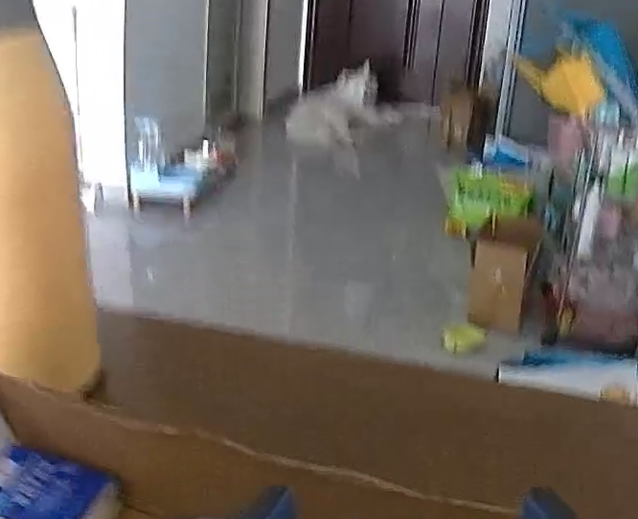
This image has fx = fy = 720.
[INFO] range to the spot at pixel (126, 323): 0.577 meters
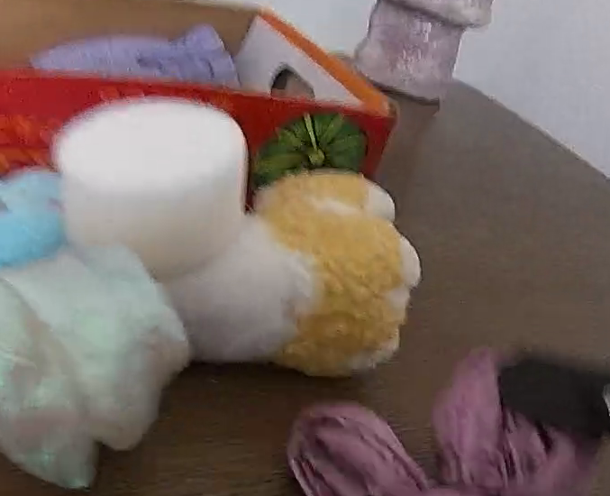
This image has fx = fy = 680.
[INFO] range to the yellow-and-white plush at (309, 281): 0.221 meters
